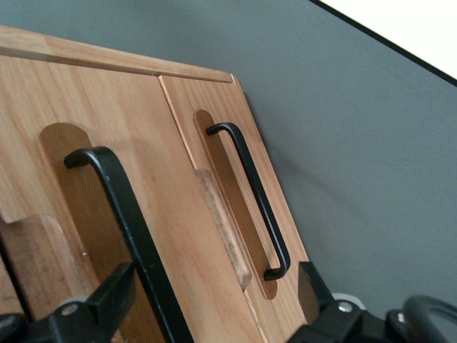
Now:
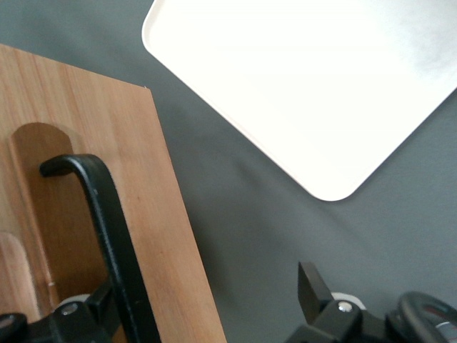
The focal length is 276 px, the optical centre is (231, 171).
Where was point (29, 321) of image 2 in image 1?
on the gripper
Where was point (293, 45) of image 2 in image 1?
out of view
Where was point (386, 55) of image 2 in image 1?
out of view
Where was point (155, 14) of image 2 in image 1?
out of view
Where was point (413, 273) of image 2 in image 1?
out of view
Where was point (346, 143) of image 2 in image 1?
out of view
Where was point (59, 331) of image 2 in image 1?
on the gripper
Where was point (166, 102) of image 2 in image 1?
[274, 23]
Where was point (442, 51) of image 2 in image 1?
out of view
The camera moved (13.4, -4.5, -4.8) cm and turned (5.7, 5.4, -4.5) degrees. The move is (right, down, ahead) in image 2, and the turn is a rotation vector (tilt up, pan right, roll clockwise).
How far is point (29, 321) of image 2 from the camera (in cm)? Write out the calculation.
In image 1: it moves with the camera, so can't triangulate
Depth ≈ 11.9 cm
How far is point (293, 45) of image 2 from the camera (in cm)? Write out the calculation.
In image 1: out of view, so can't triangulate
Depth ≈ 33.4 cm
